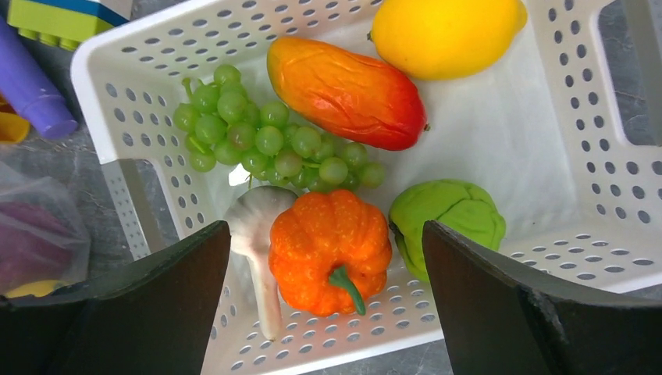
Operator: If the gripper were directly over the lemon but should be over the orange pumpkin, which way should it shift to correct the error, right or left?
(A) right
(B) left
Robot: B
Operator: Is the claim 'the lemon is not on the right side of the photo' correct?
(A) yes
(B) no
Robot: B
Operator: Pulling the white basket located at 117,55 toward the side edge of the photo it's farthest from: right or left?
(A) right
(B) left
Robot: A
